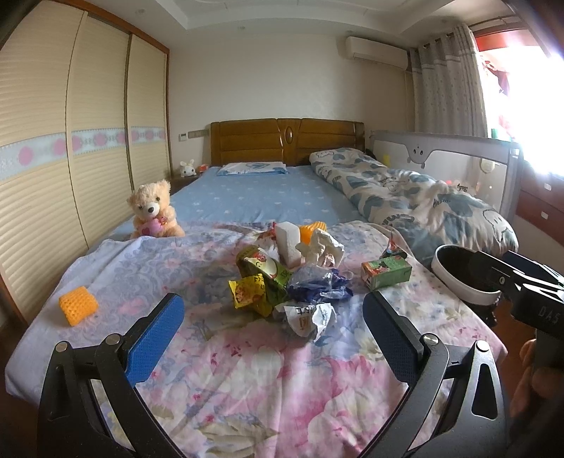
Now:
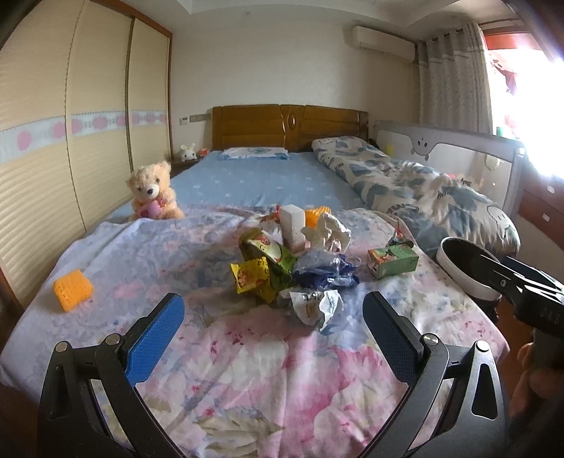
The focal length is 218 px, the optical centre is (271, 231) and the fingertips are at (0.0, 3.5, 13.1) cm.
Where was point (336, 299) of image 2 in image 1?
[329, 312]
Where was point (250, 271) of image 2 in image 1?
[247, 287]
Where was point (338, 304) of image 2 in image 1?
[331, 316]
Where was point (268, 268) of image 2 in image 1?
[264, 284]
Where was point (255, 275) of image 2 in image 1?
[252, 291]
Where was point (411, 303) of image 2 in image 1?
[404, 312]
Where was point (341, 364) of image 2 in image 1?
[334, 373]
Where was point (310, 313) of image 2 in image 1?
[303, 325]
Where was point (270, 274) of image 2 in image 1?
[266, 289]
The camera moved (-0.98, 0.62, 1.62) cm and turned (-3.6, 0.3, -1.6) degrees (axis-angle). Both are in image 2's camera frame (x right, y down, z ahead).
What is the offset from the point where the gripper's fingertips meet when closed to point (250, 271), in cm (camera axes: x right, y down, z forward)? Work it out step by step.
In image 1: (247, 287)
Lens distortion: small
With the camera's turn undone = (247, 287) rotated by (3.6, -0.3, 1.6) degrees = (245, 272)
Shift in x = 245 - 250 = -5 px, too small to triangulate
Depth ≈ 28.9 cm
Right of the camera = (x - centre x) · depth / focal length = (250 - 271) · 28.9 / 218 = -2.8 cm
Down from the camera = (y - centre y) · depth / focal length = (271 - 231) · 28.9 / 218 = 5.3 cm
Offset = (right, down, depth) - fingertips = (-2.8, 5.3, 28.9) - (0.0, 3.5, 13.1) = (-2.8, 1.8, 15.8) cm
Between the fingers? no
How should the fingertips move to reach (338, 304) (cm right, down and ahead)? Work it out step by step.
In image 1: (331, 316)
Lens distortion: small
With the camera's turn undone = (331, 316) rotated by (3.6, -0.3, 1.6) degrees = (326, 302)
Shift in x = 326 - 338 = -12 px
Pixels from centre = 326 - 271 = 55 px
Depth = (focal length · move right - pixels from centre · move ahead) / shift = (218 · (-0.98) - 55 · 1.62) / (-12) = (-213.64 - 89.1) / (-12) = -302.74 / (-12) = 25.2 cm
Right of the camera ≈ 8.3 cm
Down from the camera ≈ 9.1 cm
Offset = (right, down, depth) - fingertips = (8.3, 9.1, 25.2) - (0.0, 3.5, 13.1) = (8.3, 5.6, 12.1) cm
Between the fingers? no
